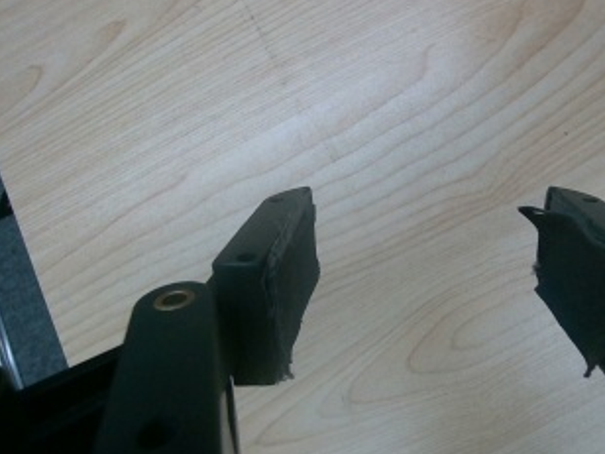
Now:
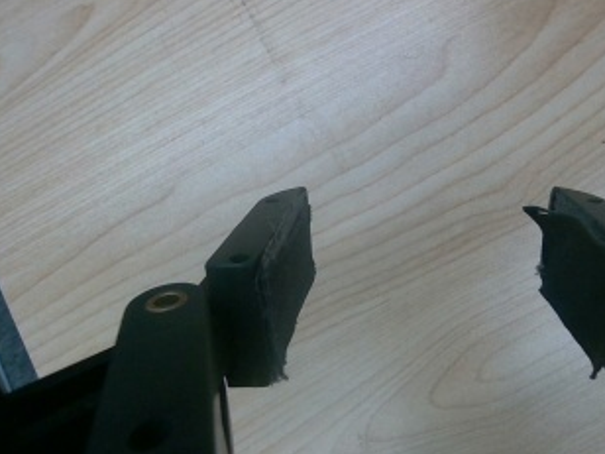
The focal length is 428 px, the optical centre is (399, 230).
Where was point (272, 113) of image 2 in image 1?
[273, 110]
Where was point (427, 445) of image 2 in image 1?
[404, 407]
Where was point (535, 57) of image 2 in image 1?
[504, 61]
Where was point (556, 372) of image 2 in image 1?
[524, 341]
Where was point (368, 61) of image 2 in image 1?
[358, 65]
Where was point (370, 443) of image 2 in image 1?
[352, 404]
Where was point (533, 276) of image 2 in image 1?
[506, 255]
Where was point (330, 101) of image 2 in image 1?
[324, 99]
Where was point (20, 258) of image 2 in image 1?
[50, 236]
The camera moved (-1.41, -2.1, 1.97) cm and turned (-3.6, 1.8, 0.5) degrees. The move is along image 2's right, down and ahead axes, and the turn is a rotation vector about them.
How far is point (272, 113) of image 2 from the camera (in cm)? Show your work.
In image 1: (273, 110)
Lens distortion: small
With the camera's turn undone = (273, 110) rotated by (3.6, -1.8, -0.5) degrees = (254, 80)
Disparity in y = 80 - 113 = -33 px
Pixels from centre = 80 - 230 = -150 px
Depth = (focal length * move down - pixels from centre * move ahead) / disparity = (428 * (-2.1) - (-150) * 1.97) / (-33) = (-898.8 - (-295.5)) / (-33) = -603.3 / (-33) = 18.3 cm
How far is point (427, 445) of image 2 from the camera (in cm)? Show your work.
In image 1: (404, 407)
Lens distortion: small
With the camera's turn undone = (404, 407) rotated by (3.6, -1.8, -0.5) degrees = (392, 376)
Disparity in y = 376 - 445 = -69 px
Pixels from centre = 376 - 230 = 146 px
Depth = (focal length * move down - pixels from centre * move ahead) / disparity = (428 * (-2.1) - 146 * 1.97) / (-69) = (-898.8 - 287.62) / (-69) = -1186.42 / (-69) = 17.2 cm
